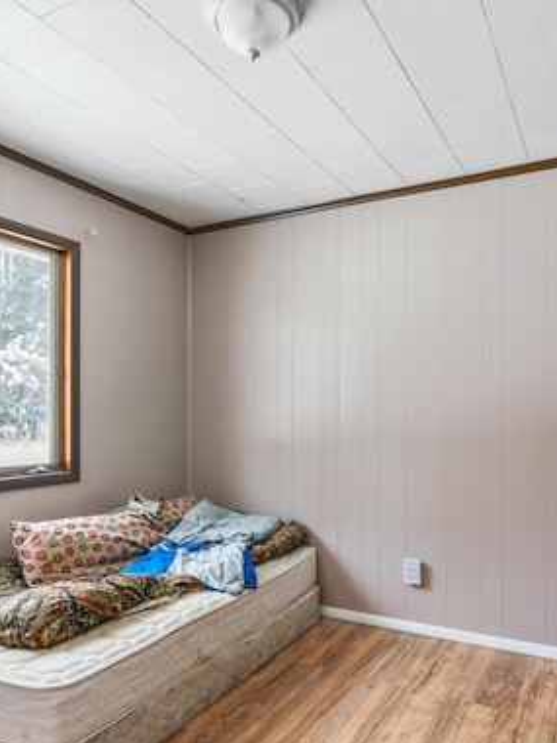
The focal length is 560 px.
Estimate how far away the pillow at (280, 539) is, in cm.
319.9
